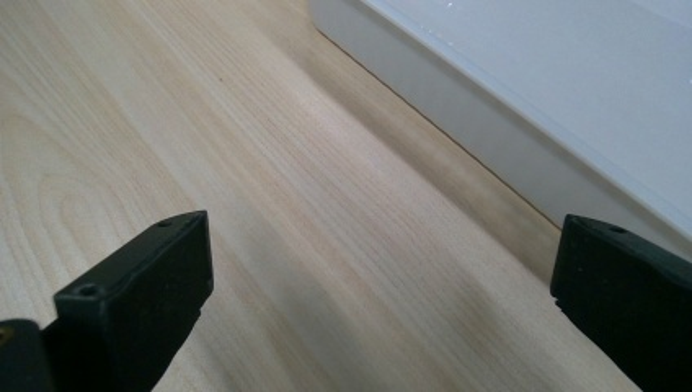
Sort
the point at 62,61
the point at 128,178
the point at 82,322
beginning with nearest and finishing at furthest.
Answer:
the point at 82,322 → the point at 128,178 → the point at 62,61

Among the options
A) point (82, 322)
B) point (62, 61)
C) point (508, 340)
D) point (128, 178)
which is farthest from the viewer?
point (62, 61)

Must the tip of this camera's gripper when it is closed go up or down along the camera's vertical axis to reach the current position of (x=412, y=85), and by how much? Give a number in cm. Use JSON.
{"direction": "up", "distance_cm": 4.9}

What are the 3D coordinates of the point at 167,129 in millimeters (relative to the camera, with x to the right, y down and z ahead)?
(-74, -27, 146)

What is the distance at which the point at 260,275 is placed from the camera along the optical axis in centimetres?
12.3

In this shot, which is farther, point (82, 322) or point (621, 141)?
point (621, 141)

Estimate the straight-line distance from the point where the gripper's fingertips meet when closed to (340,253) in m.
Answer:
0.022

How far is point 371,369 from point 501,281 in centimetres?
5.3

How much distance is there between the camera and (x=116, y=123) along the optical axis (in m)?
0.148

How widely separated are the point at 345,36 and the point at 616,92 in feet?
0.390

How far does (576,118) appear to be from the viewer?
14.6 cm

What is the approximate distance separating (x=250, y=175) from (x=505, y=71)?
0.118m

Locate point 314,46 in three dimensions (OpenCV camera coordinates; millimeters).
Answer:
(-14, -68, 162)

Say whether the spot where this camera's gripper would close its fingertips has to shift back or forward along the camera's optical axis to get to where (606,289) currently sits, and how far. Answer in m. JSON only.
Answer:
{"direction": "back", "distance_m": 0.041}

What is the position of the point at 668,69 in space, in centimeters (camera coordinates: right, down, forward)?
(14.2, -5.5, 15.5)

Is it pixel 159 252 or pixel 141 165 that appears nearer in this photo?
pixel 159 252

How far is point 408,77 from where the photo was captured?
13.6 cm

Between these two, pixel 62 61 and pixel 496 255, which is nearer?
pixel 496 255

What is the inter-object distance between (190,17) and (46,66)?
6.7cm

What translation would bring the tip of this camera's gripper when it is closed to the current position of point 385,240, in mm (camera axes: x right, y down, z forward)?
(6, 10, 15)

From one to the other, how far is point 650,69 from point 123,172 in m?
0.227

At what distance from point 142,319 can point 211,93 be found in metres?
0.115

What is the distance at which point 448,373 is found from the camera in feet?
0.363

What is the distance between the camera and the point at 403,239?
0.419 feet

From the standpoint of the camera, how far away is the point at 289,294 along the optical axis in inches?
4.74

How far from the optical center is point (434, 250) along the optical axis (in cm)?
12.6

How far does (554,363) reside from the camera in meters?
0.111
